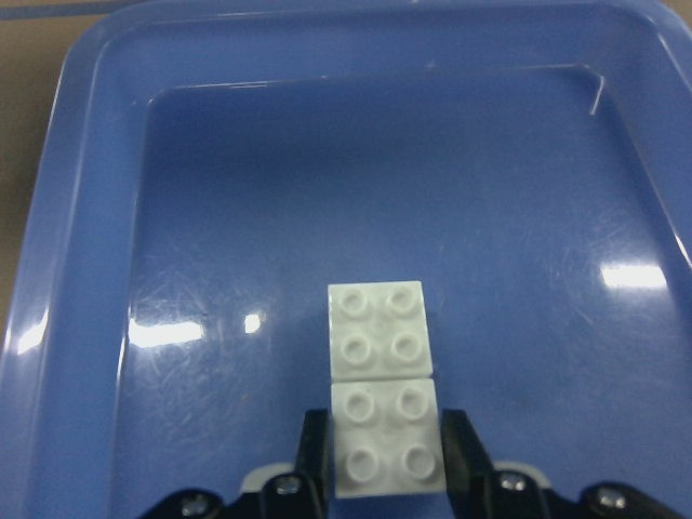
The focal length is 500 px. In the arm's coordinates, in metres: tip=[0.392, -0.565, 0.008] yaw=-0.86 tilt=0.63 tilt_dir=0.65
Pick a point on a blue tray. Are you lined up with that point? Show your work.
Blue tray: at (245, 157)
Where the gripper would land, going straight down: (385, 440)
Gap right in the picture ≈ -0.055 m
Gap up in the picture ≈ 0.120 m
Picture right, in the arm's axes = (cos(yaw), sin(yaw)) = (cos(-0.86), sin(-0.86)) = (0.652, -0.758)
Picture up, in the arm's axes = (-sin(yaw), cos(yaw)) = (0.758, 0.652)
Move = gap right · picture right + gap up · picture up = -0.055 · (0.652, -0.758) + 0.120 · (0.758, 0.652) = (0.055, 0.120) m
Goal = tip + move = (0.392, -0.565) + (0.055, 0.120) = (0.447, -0.445) m
Length of the move = √(0.055² + 0.120²) = 0.132 m
Lined up (within 0.02 m)? 0.132 ≥ 0.02, so no
